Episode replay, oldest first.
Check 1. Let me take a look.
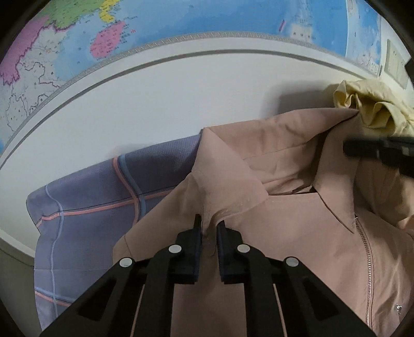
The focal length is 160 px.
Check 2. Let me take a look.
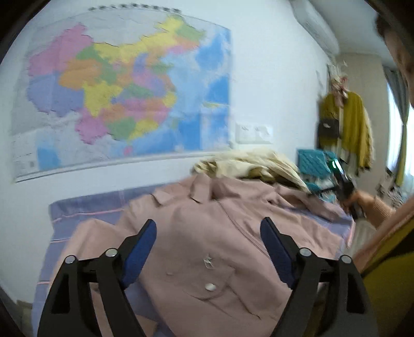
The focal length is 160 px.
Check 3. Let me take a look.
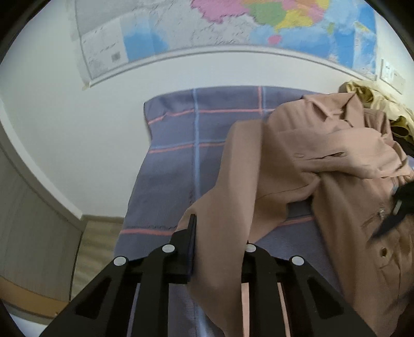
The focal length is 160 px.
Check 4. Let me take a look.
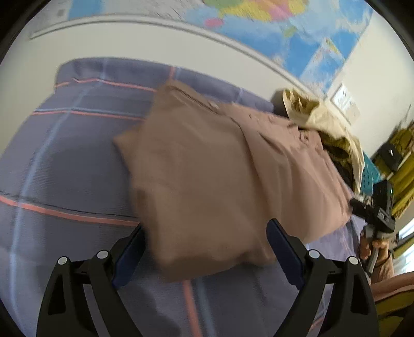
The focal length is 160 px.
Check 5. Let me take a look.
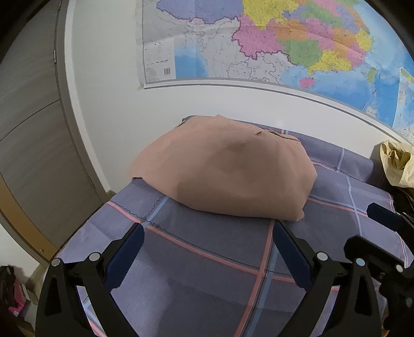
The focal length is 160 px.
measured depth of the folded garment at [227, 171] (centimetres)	22.4
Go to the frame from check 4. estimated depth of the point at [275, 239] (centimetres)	9.4
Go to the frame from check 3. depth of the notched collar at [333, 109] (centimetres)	27.8
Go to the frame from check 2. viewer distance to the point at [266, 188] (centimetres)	50.6
